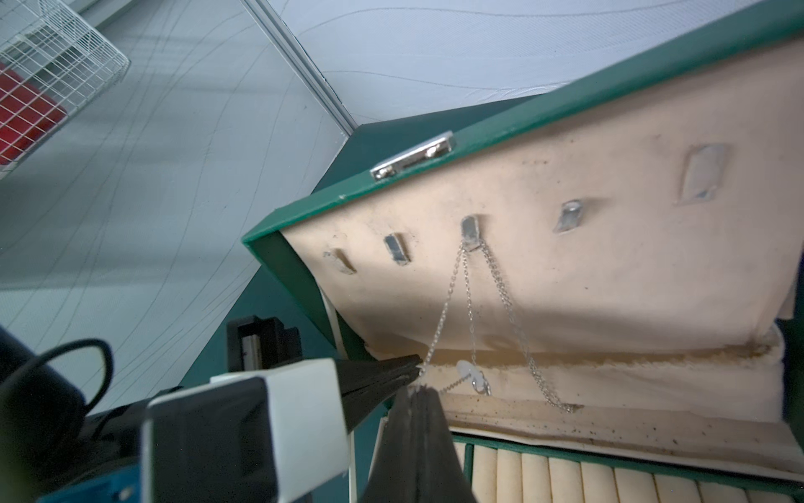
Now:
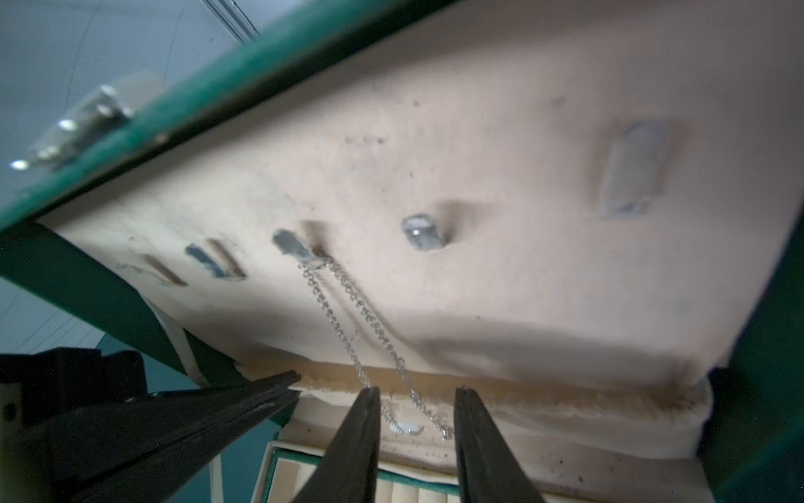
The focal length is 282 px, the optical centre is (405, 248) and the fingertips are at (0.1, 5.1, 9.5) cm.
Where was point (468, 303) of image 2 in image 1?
[580, 275]
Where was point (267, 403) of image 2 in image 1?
[404, 375]
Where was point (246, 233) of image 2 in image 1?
[427, 226]
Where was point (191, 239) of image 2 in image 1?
[382, 233]
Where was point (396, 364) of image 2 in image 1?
[514, 336]
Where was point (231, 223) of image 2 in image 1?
[420, 220]
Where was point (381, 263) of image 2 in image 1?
[521, 244]
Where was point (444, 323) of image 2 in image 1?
[558, 294]
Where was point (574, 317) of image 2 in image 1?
[664, 283]
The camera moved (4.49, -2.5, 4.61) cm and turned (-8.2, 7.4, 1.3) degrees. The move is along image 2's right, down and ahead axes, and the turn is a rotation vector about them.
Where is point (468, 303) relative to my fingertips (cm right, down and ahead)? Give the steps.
Match in image 1: (580, 275)
Lens distortion: small
Corrected for the turn = (580, 275) rotated by (8.2, -7.4, -1.3) degrees = (533, 231)
Parallax in y = 231 - 303 = -72 px
Pixels from centre = 231 - 248 = -17 px
Depth = (focal length * move down - pixels from centre * move ahead) / parallax = (282 * (-2.5) - (-17) * 4.61) / (-72) = (-705 - (-78.37)) / (-72) = -626.63 / (-72) = 8.7 cm
Right of the camera = (x - centre x) * depth / focal length = (468 - 405) * 8.7 / 282 = 1.9 cm
Down from the camera = (y - centre y) * depth / focal length = (303 - 248) * 8.7 / 282 = 1.7 cm
From the fingertips = (right, down, depth) - fingertips = (1.9, 1.7, 8.7) - (0.1, 5.1, 9.5) = (1.8, -3.4, -0.8) cm
If I closed now, would that point be between the fingertips? no
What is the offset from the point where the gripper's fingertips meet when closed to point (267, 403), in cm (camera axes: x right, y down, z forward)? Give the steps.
Match in image 1: (404, 375)
Lens distortion: small
Corrected for the turn = (404, 375) rotated by (8.2, -7.4, -1.3) degrees = (371, 330)
Parallax in x = 371 - 267 = 104 px
Pixels from centre = 371 - 405 = -34 px
Depth = (focal length * move right - pixels from centre * move ahead) / parallax = (282 * 4.49 - (-34) * 4.61) / 104 = (1266.18 - (-156.74)) / 104 = 1422.92 / 104 = 13.7 cm
Right of the camera ~ -6.8 cm
Down from the camera ~ 7.0 cm
From the fingertips = (right, down, depth) - fingertips = (-6.8, 7.0, 13.7) - (0.1, 5.1, 9.5) = (-6.9, 1.9, 4.2) cm
If I closed now, would that point be between the fingertips? no
